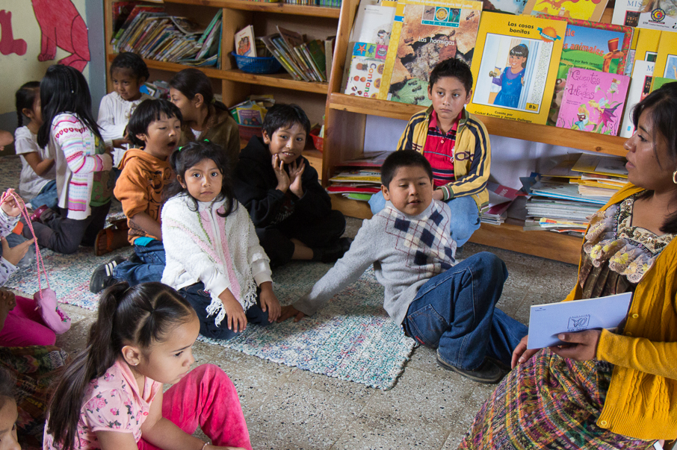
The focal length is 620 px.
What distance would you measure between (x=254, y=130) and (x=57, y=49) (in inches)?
57.3

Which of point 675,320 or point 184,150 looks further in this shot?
point 184,150

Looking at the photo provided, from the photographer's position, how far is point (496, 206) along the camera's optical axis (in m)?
3.12

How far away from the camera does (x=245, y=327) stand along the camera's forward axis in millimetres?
2155

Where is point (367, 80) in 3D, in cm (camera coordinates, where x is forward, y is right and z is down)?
(315, 15, -74)

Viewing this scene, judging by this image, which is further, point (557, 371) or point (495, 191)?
point (495, 191)

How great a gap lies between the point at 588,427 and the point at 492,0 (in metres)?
2.22

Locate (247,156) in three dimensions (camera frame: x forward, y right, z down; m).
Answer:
(2.73, -0.40, -0.30)

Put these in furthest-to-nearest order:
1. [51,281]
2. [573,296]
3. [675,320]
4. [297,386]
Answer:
[51,281] > [297,386] > [573,296] > [675,320]

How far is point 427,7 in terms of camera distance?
3.04m

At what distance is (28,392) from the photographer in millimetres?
1724

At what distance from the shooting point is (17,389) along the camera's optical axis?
170 cm

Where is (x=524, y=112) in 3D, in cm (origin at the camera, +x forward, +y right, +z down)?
(287, 87, -53)

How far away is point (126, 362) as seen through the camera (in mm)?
1296

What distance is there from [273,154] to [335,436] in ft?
4.37

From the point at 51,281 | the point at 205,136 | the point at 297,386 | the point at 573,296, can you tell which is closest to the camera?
the point at 573,296

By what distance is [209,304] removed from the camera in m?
2.14

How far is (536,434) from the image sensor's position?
144cm

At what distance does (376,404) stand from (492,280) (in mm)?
524

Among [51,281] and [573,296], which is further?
[51,281]

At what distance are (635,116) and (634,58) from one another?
162cm

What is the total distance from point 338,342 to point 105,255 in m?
1.22

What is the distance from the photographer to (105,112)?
10.9 ft
